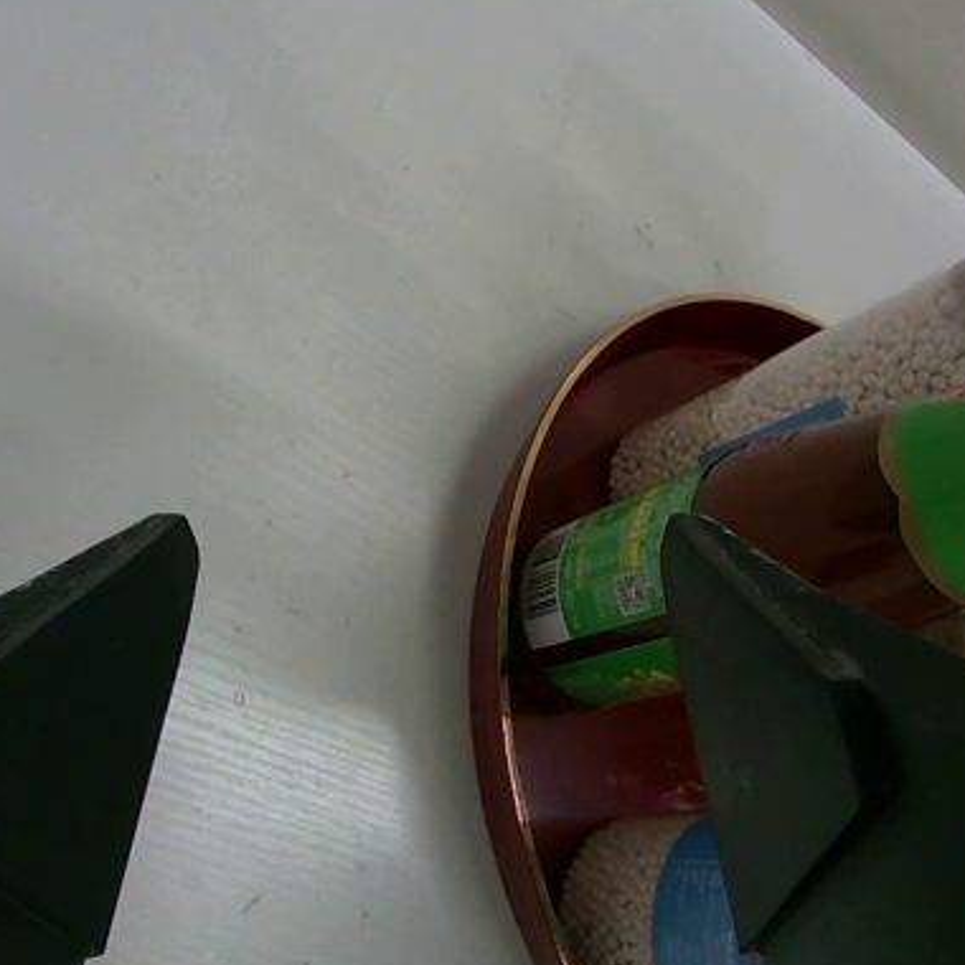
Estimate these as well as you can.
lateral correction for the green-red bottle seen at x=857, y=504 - 8.2 centimeters right
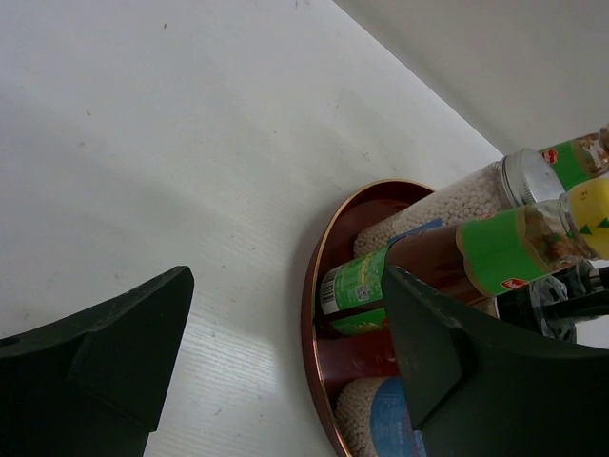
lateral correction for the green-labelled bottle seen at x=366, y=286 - 4.8 centimeters right
